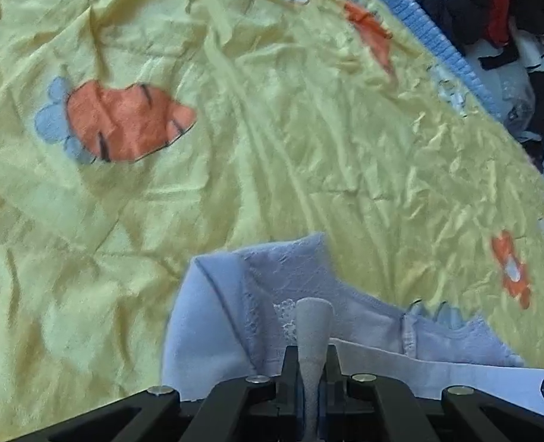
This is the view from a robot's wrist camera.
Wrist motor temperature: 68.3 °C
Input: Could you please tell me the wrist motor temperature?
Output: 68.3 °C
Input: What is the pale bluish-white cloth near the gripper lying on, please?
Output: On the yellow patterned fabric.
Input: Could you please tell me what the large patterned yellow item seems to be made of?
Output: It seems to be made of soft fabric.
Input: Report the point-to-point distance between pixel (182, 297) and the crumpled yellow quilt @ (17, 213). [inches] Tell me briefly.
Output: About 3.0 inches apart.
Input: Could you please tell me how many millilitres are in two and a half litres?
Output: There are 2,500 millilitres in two and a half litres.
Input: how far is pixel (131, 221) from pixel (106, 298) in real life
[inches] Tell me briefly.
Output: It comes to 1.5 inches.
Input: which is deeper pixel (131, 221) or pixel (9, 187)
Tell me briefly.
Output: That's pixel (131, 221).
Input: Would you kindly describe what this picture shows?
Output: A dark gripper at the bottom edge is over a pale bluish-white cloth that lies on wrinkled yellow fabric with orange and blue patterns, with some dark items in the top right corner.
